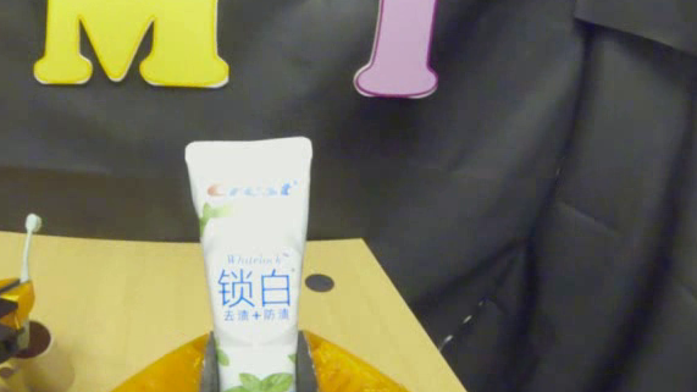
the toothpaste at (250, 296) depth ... 11.7 centimeters.
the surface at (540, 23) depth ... 68.4 centimeters.
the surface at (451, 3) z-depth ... 62.3 centimeters.
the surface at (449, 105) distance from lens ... 72.6 centimeters.
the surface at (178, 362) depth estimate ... 11.2 centimeters.
